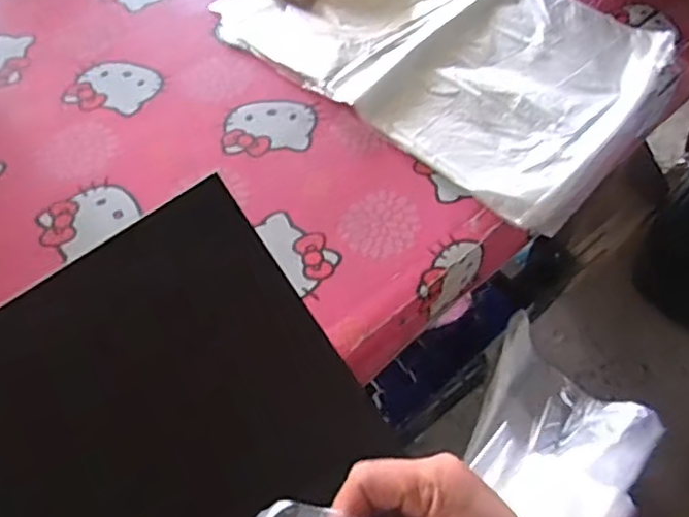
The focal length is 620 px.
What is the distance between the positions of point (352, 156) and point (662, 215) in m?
0.958

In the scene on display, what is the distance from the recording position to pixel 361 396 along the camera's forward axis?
17.58 inches

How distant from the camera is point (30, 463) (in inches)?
15.46

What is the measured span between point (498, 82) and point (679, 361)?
102.6 cm

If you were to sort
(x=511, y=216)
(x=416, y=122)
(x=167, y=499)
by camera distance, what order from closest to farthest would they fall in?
(x=167, y=499) < (x=511, y=216) < (x=416, y=122)

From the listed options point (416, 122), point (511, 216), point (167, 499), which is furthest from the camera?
point (416, 122)

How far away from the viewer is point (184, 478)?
0.428 m

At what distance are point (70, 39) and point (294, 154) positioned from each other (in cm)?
28.3

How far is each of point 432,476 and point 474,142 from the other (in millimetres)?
354

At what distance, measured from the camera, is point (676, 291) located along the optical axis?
51.53 inches

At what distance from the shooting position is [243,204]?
52.2cm

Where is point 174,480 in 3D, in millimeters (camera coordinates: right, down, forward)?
(-108, 141, 426)

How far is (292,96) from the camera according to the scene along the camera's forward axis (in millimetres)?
593

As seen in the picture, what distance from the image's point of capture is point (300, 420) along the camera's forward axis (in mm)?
443

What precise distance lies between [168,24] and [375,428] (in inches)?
18.65

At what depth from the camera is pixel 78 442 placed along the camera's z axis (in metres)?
0.407

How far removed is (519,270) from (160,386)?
32.97 inches

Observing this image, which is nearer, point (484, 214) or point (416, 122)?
point (484, 214)

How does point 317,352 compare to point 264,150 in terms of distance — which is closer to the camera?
point 317,352

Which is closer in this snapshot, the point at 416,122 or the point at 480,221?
the point at 480,221

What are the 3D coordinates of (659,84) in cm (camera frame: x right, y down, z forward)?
(32.1, -17.7, 60.2)

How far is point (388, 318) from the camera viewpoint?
0.469 meters

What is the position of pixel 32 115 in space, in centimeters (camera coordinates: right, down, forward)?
(-28.3, -13.2, 57.7)
